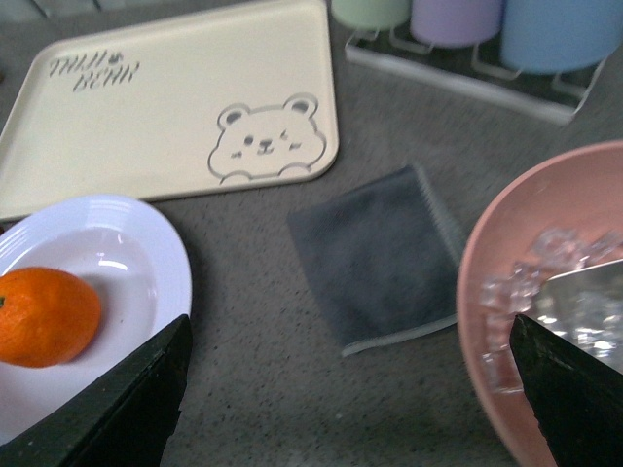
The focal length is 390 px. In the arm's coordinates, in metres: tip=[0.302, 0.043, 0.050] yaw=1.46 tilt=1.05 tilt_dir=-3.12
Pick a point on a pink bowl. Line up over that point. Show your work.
Pink bowl: pixel (574, 190)
Where the gripper would land: (381, 402)
Error right in the picture ≈ 0.121 m
Error up in the picture ≈ 0.105 m
Picture right, in the arm's axes = (cos(yaw), sin(yaw)) = (cos(1.46), sin(1.46)) = (0.111, 0.994)
Picture up, in the arm's axes = (-sin(yaw), cos(yaw)) = (-0.994, 0.111)
Move = error right · picture right + error up · picture up = 0.121 · (0.111, 0.994) + 0.105 · (-0.994, 0.111) = (-0.091, 0.132) m
New position = tip + move = (0.302, 0.043) + (-0.091, 0.132) = (0.211, 0.175) m
Distance to move = √((-0.091)² + 0.132²) = 0.160 m
Already lined up (within 0.02 m)? 0.160 ≥ 0.02, so no
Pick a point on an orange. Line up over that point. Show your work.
Orange: pixel (51, 310)
Where the gripper would land: (381, 402)
Error right in the picture ≈ -0.214 m
Error up in the picture ≈ 0.052 m
Picture right, in the arm's axes = (cos(yaw), sin(yaw)) = (cos(1.46), sin(1.46)) = (0.111, 0.994)
Picture up, in the arm's axes = (-sin(yaw), cos(yaw)) = (-0.994, 0.111)
Move = error right · picture right + error up · picture up = -0.214 · (0.111, 0.994) + 0.052 · (-0.994, 0.111) = (-0.075, -0.207) m
New position = tip + move = (0.302, 0.043) + (-0.075, -0.207) = (0.227, -0.164) m
Distance to move = √((-0.075)² + (-0.207)²) = 0.220 m
Already lined up (within 0.02 m)? 0.220 ≥ 0.02, so no
